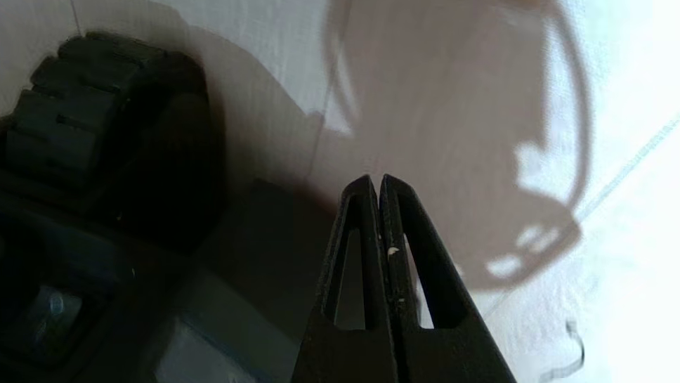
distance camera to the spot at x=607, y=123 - 256 millimetres
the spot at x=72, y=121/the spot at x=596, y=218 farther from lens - the spot at x=596, y=218
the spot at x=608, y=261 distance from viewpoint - 314 millimetres
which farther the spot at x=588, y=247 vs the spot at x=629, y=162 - the spot at x=588, y=247
